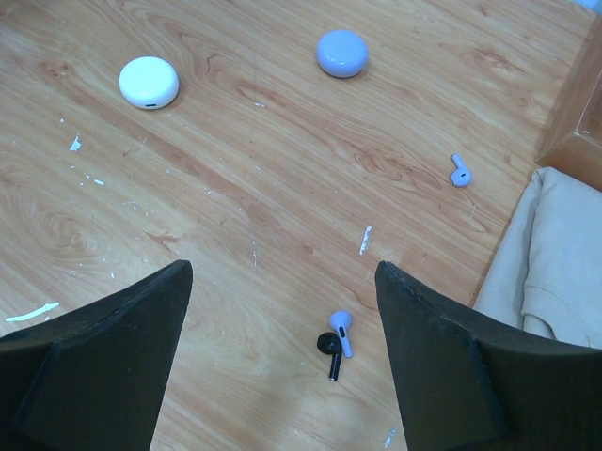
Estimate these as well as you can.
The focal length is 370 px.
Tell me how far into the scene the earbuds near [342, 330] sits, measured from the camera. (Unit: centimeters)
25.8 cm
Give me the depth of the spot at [382, 358]. (Unit: centimeters)
26.7 cm
Distance from the earbuds near [342, 330] to the spot at [241, 213], in centimeters?
12.0 cm
Distance from camera: which is greater, the spot at [508, 116] or the spot at [33, 160]?
the spot at [508, 116]
Find the depth of the spot at [241, 213]. (Unit: centimeters)
29.6 cm
